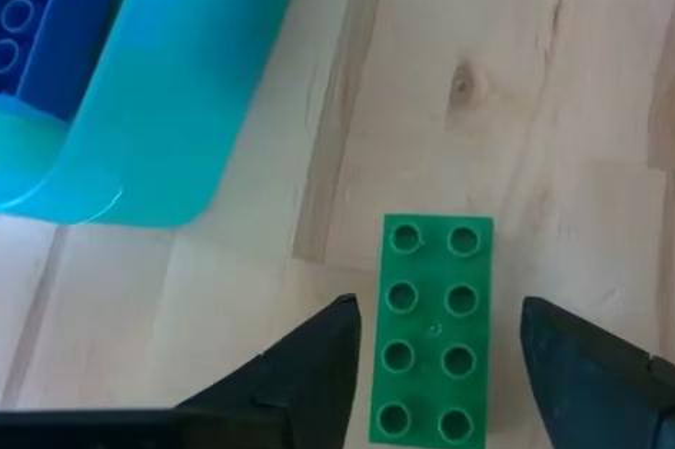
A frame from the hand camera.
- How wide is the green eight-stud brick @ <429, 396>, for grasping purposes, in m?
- 0.030 m
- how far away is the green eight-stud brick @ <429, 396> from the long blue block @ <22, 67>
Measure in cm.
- 17.2 cm
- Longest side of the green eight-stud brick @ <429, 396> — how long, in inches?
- 2.4 in
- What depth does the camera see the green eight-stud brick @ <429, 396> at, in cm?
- 12.0 cm
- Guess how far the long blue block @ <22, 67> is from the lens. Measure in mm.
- 156 mm
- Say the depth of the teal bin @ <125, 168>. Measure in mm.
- 116 mm
